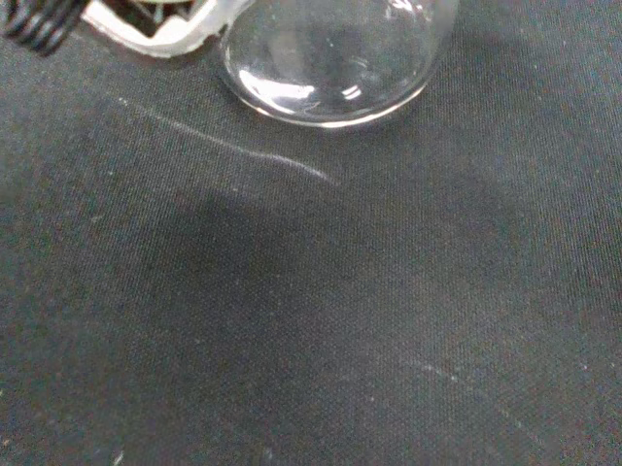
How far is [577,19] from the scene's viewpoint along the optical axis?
0.182 m
